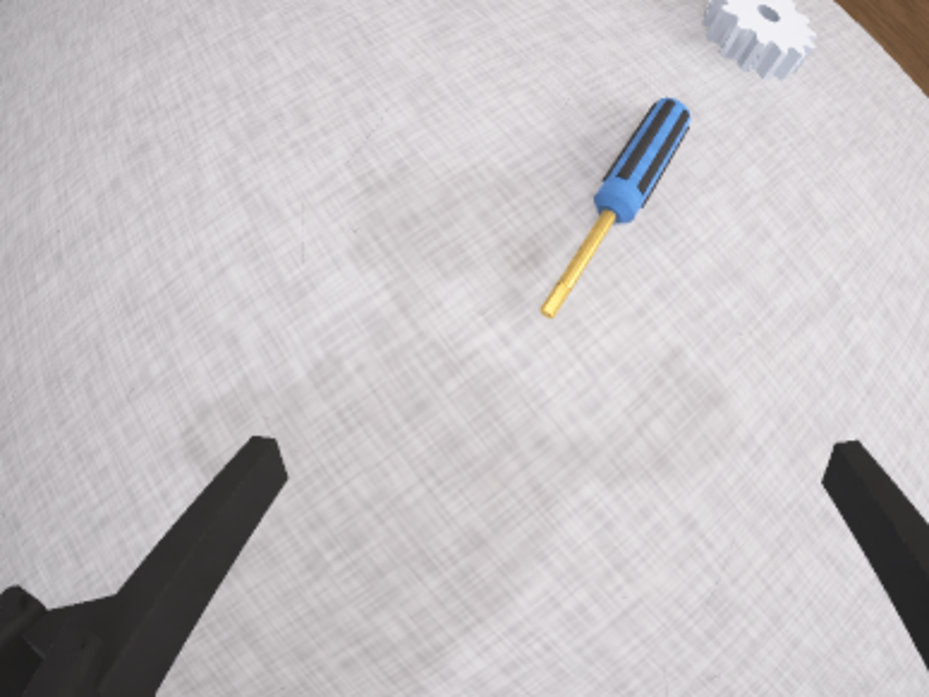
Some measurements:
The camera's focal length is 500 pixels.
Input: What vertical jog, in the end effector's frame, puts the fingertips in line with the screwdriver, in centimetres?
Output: 3.5 up
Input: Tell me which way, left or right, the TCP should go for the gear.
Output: right
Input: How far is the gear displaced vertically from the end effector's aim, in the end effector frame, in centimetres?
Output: 9.9 up
